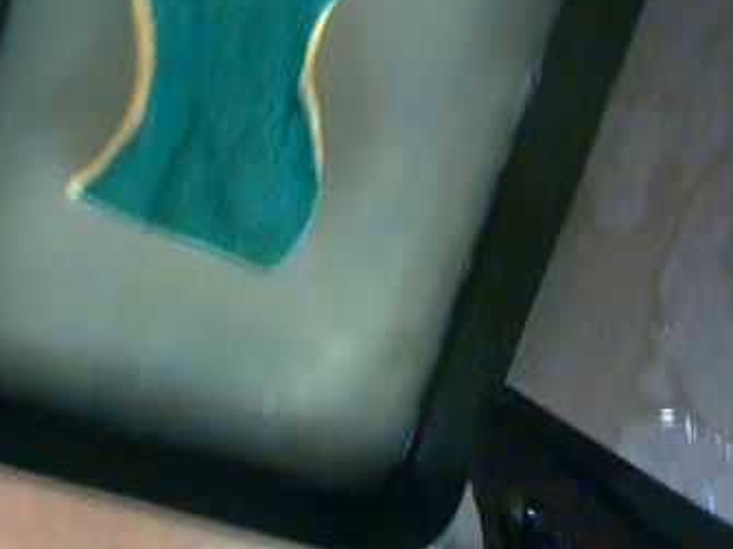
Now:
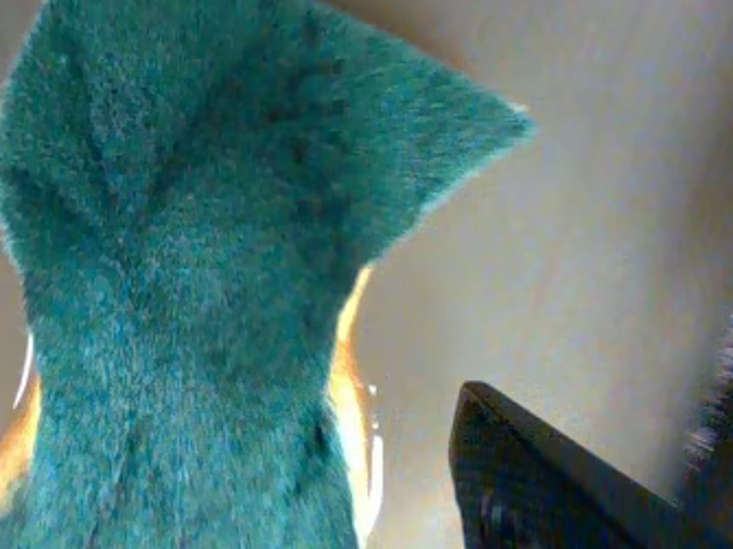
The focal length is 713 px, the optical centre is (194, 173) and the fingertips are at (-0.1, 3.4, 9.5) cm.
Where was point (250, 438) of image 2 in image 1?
[261, 91]
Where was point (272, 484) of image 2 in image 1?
[272, 115]
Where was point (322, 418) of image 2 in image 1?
[297, 94]
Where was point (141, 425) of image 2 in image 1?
[201, 93]
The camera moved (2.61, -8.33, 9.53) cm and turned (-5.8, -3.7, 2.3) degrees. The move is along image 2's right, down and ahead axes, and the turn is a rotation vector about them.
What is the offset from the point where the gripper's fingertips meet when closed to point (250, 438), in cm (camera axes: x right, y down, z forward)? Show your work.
In image 1: (261, 91)
Lens distortion: small
Without the rotation = (261, 91) rotated by (5.8, 3.7, -2.3) degrees = (304, 12)
Disparity in y = 12 − 438 = -426 px
Pixels from centre = 12 − 173 = -161 px
Depth = (focal length × move down − pixels from centre × move ahead) ÷ disparity = (713 × (-8.33) − (-161) × 9.53) ÷ (-426) = (-5939.29 − (-1534.33)) ÷ (-426) = -4404.96 ÷ (-426) = 10.3 cm
Right of the camera = (x − centre x) × depth ÷ focal length = (250 − 194) × 10.3 ÷ 713 = 0.8 cm
Down from the camera = (y − centre y) × depth ÷ focal length = (438 − 173) × 10.3 ÷ 713 = 3.8 cm
Offset = (right, down, depth) − fingertips = (0.8, 3.8, 10.3) − (-0.1, 3.4, 9.5) = (0.9, 0.4, 0.8) cm
Between the fingers? maybe
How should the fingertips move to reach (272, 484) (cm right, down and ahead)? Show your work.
In image 1: (272, 115)
Lens distortion: small
Without the rotation = (272, 115) rotated by (5.8, 3.7, -2.3) degrees = (317, 36)
Disparity in y = 36 − 484 = -448 px
Pixels from centre = 36 − 173 = -137 px
Depth = (focal length × move down − pixels from centre × move ahead) ÷ disparity = (713 × (-8.33) − (-137) × 9.53) ÷ (-448) = (-5939.29 − (-1305.61)) ÷ (-448) = -4633.68 ÷ (-448) = 10.3 cm
Right of the camera = (x − centre x) × depth ÷ focal length = (272 − 194) × 10.3 ÷ 713 = 1.1 cm
Down from the camera = (y − centre y) × depth ÷ focal length = (484 − 173) × 10.3 ÷ 713 = 4.5 cm
Offset = (right, down, depth) − fingertips = (1.1, 4.5, 10.3) − (-0.1, 3.4, 9.5) = (1.2, 1.1, 0.8) cm
Between the fingers? maybe
